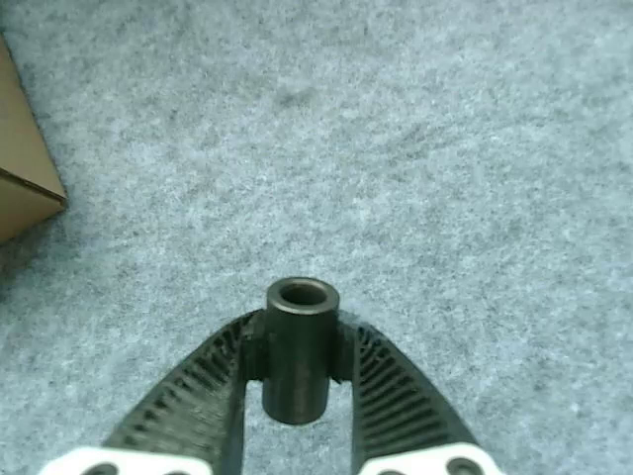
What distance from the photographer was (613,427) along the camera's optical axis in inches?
5.75

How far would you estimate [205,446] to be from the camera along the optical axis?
3.03 inches

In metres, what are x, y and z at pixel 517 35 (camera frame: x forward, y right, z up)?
(0.180, 0.076, 0.081)

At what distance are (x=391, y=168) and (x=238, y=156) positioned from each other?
0.06 m

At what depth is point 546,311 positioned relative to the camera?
0.514 feet

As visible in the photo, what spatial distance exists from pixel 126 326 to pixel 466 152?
0.494ft

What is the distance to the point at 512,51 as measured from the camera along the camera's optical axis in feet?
0.58

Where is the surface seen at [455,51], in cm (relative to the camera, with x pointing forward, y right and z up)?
(18.2, 5.2, 7.6)

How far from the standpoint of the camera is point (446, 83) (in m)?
0.18

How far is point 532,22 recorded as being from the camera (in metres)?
0.18

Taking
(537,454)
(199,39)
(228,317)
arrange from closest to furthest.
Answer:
(537,454), (228,317), (199,39)

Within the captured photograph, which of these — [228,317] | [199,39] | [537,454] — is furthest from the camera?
[199,39]

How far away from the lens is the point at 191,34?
20.3 cm

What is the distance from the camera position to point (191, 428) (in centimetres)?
8.1

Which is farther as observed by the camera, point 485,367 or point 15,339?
point 15,339

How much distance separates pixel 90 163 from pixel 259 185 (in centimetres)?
7.9

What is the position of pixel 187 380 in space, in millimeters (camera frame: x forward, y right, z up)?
(94, -29, -30)

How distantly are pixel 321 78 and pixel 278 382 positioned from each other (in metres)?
0.13

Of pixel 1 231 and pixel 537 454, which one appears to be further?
pixel 1 231

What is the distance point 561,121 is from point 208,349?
15.1cm

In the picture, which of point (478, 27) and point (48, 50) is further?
point (48, 50)

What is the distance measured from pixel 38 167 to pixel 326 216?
0.402 ft

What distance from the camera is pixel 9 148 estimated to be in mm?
174
